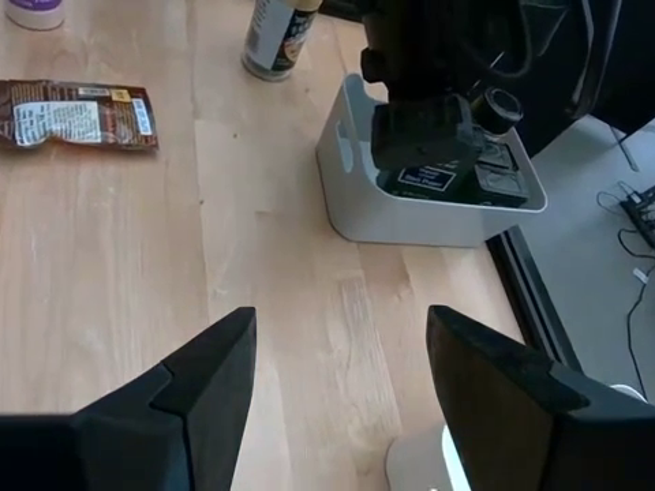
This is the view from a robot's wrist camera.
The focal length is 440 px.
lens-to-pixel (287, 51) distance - 44 centimetres
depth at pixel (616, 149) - 267 centimetres
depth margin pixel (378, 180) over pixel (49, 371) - 11 centimetres
